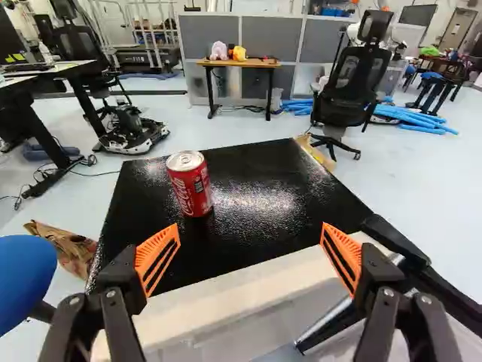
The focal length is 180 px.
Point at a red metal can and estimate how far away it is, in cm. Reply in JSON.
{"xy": [192, 186], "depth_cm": 26.8}
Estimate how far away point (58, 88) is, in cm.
143.2
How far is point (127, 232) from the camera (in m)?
0.295
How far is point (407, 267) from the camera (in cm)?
26.7
